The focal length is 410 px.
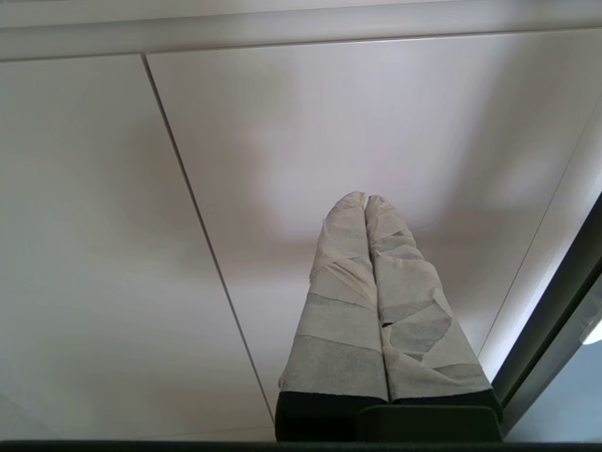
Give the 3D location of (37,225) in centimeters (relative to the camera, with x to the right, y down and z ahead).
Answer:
(-32.0, -0.1, 52.4)

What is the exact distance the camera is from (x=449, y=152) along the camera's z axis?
0.467 metres

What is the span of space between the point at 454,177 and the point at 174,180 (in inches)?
12.96

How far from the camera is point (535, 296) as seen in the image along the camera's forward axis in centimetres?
69.7

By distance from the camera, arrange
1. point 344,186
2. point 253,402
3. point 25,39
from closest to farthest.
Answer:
point 25,39
point 344,186
point 253,402

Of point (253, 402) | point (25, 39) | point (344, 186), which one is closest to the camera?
point (25, 39)

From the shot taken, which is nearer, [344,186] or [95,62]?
[95,62]

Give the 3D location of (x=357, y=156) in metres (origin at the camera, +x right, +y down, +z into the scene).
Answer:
(0.062, -0.078, 0.467)

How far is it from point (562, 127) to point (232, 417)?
0.957 meters

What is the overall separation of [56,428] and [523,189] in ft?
3.734

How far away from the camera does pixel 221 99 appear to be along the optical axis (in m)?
0.409

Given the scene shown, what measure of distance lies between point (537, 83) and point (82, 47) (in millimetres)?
430

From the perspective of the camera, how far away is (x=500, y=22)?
0.368 meters

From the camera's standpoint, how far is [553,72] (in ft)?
1.316

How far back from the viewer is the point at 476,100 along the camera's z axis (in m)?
0.420

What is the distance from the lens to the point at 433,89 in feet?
1.344

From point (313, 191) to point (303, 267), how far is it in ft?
0.481

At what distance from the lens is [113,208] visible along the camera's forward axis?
50.7cm

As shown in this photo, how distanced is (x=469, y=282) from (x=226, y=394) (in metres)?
0.597

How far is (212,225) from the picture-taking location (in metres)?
0.536

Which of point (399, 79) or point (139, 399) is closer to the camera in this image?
point (399, 79)

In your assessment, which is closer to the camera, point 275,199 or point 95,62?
point 95,62

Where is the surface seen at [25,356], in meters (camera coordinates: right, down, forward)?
(-0.490, 0.232, 0.763)
